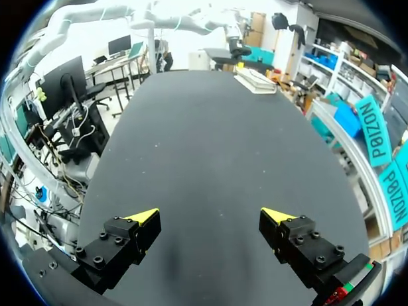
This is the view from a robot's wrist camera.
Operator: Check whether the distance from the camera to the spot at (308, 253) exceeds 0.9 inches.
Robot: yes
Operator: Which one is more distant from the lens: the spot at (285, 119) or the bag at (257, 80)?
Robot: bag at (257, 80)
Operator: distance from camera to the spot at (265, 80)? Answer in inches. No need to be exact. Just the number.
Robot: 22
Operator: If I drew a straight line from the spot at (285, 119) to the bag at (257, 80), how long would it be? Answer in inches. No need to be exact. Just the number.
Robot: 10
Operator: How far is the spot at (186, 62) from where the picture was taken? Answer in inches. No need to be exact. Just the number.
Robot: 108
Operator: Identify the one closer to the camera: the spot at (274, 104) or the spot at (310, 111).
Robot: spot at (274, 104)
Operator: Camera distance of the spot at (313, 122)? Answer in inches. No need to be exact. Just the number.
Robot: 63
